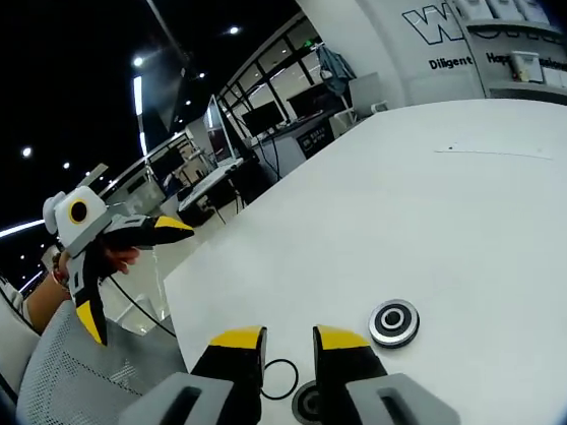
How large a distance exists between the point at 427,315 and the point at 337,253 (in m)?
0.146

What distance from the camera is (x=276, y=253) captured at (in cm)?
34.2

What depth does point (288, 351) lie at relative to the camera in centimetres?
18.1

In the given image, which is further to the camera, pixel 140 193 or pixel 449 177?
pixel 140 193

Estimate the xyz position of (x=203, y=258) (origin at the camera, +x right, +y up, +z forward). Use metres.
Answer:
(-0.186, -0.106, 0.470)

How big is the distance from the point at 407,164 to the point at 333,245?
24.6 cm

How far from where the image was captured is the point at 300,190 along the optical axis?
1.721ft

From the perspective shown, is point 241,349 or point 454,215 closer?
point 241,349

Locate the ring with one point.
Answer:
[275, 377]

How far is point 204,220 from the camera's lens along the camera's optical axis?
12.418ft

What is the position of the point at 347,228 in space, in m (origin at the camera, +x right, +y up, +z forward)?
(0.094, -0.023, 0.308)

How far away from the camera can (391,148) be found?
0.479 metres

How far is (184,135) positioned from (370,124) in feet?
17.628

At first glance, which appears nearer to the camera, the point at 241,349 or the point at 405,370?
the point at 241,349

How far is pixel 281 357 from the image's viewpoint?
0.177 m

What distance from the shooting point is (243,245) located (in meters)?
0.426

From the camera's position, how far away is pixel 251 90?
4.213 metres

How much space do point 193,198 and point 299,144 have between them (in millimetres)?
1667
